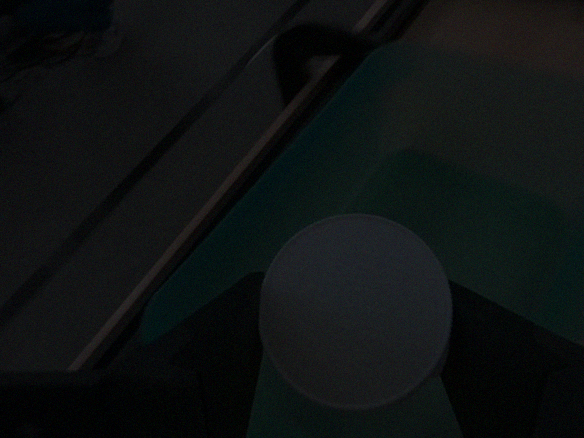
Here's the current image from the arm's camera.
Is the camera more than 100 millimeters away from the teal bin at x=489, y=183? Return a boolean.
True

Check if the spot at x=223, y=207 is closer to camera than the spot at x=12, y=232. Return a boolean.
True

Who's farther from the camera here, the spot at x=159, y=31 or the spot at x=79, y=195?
spot at x=159, y=31

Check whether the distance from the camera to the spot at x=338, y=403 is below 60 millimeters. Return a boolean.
False

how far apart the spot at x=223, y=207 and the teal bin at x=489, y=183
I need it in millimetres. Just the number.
152

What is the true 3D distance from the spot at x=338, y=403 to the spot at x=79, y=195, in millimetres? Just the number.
1687

